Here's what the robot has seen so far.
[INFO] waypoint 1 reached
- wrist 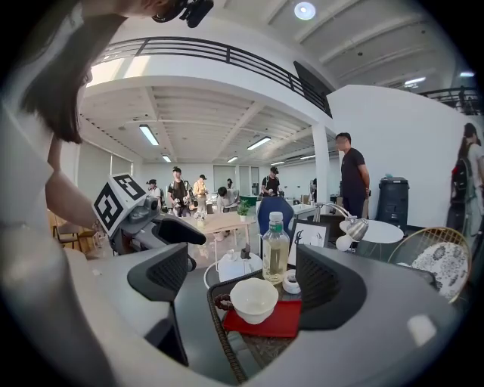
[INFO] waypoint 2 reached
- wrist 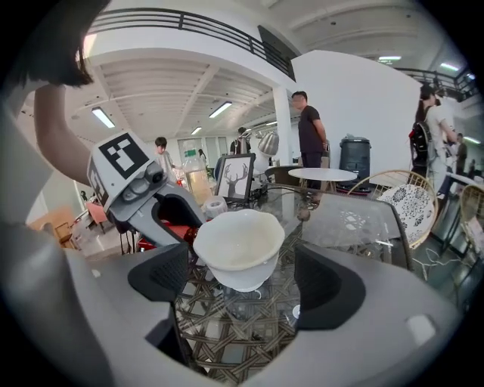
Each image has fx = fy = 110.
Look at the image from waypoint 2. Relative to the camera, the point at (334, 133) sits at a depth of 2.1 meters.
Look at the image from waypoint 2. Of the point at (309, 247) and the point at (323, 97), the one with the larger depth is the point at (323, 97).
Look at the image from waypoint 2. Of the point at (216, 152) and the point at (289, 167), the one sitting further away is the point at (216, 152).
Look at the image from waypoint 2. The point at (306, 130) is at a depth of 1.3 meters.
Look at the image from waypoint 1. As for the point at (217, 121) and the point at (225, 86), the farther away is the point at (217, 121).
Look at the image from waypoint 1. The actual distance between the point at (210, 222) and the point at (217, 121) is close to 2.5 meters.
